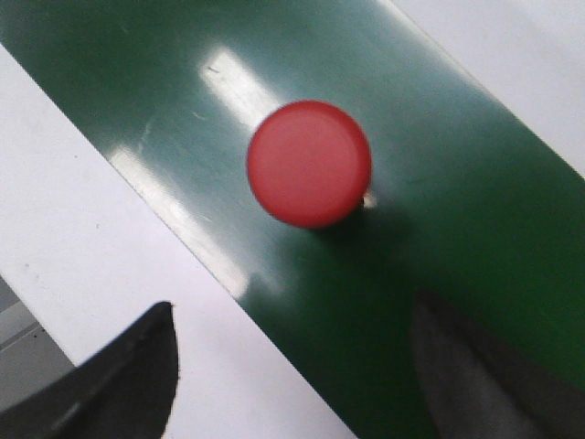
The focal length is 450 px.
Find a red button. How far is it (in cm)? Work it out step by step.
Location: (309, 159)
Endpoints: (309, 101), (309, 227)
Size in the image = 227 - 101 = 126 px
True size ≈ 3.4 cm
Depth = focal length × true size / size in the image = 450 × 3.4 / 126 = 12.1 cm
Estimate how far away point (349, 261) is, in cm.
20.6
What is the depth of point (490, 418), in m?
0.077
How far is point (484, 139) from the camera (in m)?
0.199
